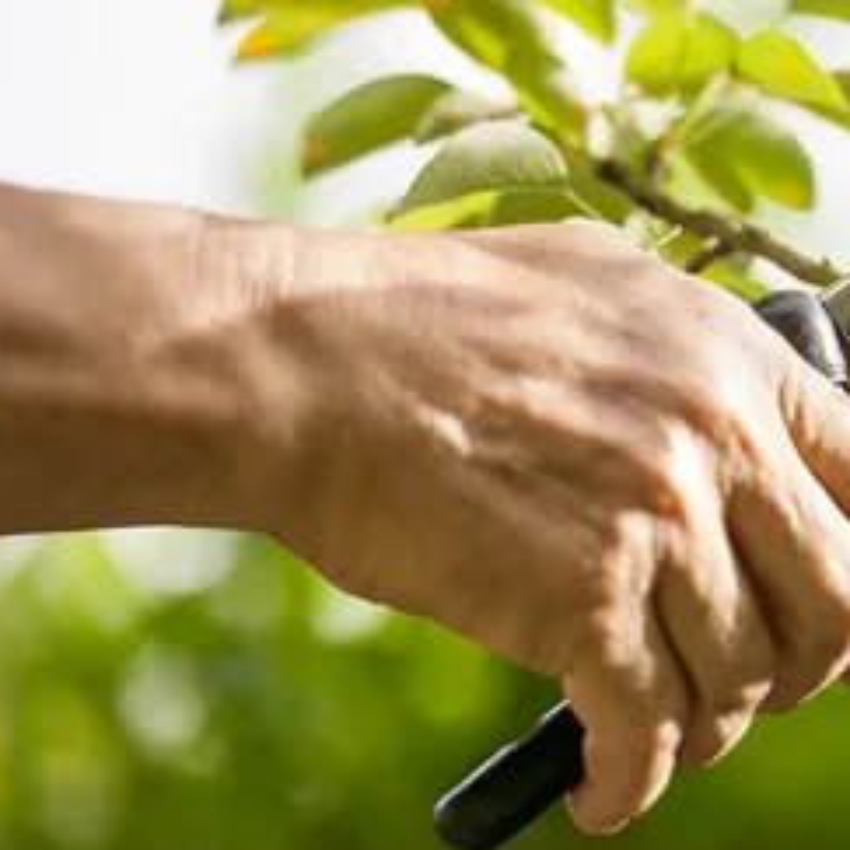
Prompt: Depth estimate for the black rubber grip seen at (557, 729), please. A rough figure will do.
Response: Approx. 73cm.

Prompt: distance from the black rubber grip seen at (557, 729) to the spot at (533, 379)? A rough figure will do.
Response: Approx. 9cm.

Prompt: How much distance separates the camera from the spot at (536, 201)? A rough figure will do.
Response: Approx. 81cm.

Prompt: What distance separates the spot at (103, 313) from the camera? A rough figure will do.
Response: Approx. 65cm.

